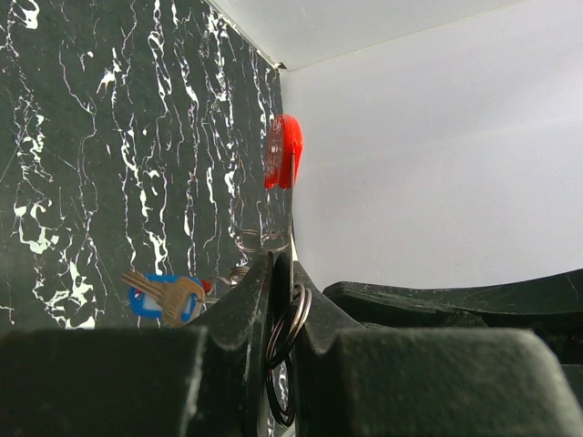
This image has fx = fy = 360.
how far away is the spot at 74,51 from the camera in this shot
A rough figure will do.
approximately 33 cm
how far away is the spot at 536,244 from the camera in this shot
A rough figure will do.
approximately 61 cm
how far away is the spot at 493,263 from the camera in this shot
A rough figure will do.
approximately 64 cm
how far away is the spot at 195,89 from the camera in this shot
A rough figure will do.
approximately 50 cm
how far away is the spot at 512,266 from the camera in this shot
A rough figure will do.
approximately 63 cm
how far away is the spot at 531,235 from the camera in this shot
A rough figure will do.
approximately 62 cm
